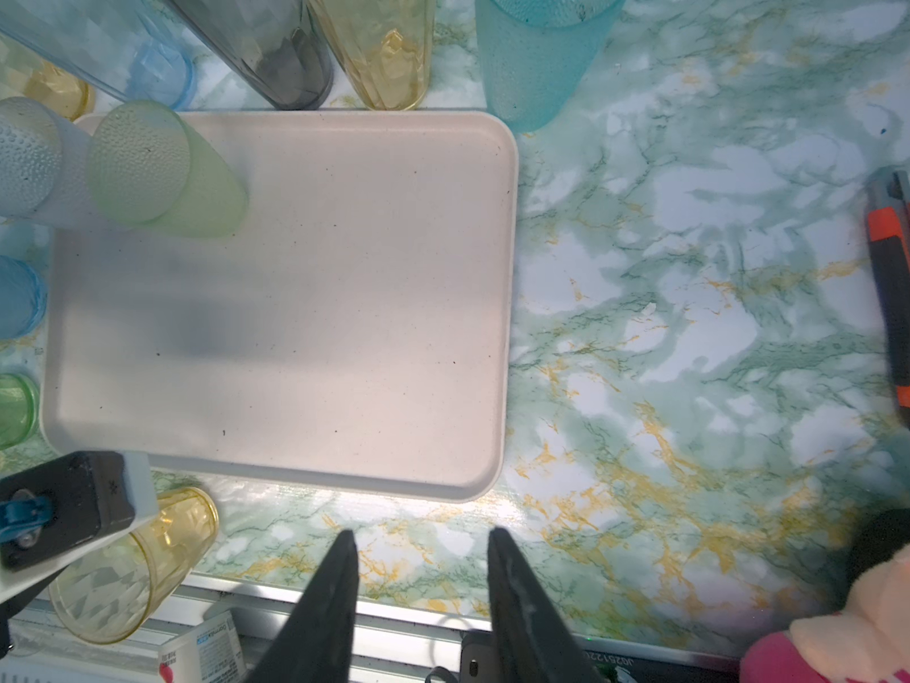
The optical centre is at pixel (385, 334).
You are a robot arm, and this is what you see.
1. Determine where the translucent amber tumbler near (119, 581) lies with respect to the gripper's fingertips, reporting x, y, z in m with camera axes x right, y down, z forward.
(-0.207, 0.111, 0.169)
